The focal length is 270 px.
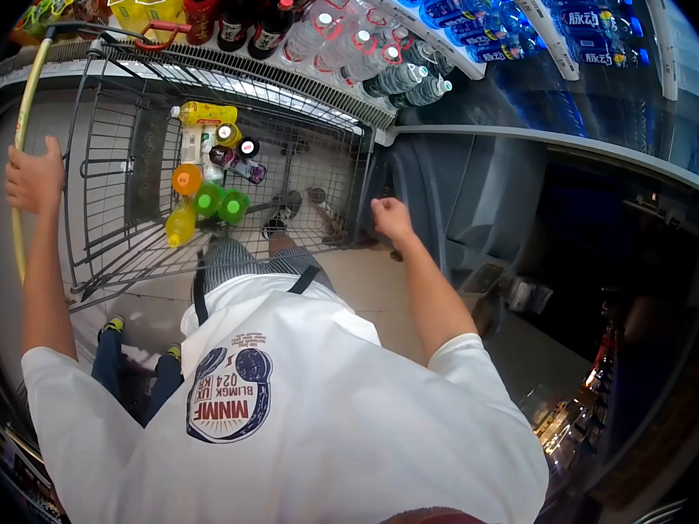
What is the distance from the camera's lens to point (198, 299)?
444mm

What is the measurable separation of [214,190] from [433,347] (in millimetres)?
631

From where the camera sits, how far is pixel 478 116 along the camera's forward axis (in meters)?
0.675

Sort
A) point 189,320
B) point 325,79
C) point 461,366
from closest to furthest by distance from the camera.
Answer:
point 461,366
point 189,320
point 325,79

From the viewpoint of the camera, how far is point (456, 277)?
0.760 meters

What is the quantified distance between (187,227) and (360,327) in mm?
512

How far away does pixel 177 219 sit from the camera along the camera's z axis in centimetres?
57.8

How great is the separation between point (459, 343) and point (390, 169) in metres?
0.766

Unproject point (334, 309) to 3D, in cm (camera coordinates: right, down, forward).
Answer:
(-2.4, 7.7, 42.7)

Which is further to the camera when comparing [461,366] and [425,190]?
[425,190]

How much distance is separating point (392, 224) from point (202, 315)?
0.403 meters

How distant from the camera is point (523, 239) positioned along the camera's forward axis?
0.816m

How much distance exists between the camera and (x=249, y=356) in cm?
24.0

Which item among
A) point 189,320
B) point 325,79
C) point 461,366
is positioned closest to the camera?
point 461,366

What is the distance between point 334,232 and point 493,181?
0.829 m

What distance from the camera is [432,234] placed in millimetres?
785

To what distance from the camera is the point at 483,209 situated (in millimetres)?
684

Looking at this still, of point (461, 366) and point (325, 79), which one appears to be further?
point (325, 79)

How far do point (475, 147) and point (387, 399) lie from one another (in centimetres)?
76.4

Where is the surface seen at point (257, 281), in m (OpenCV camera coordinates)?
(-0.169, 0.036, 0.472)

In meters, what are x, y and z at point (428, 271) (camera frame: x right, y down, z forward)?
(0.138, 0.016, 0.455)

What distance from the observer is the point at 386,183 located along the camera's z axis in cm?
97.1
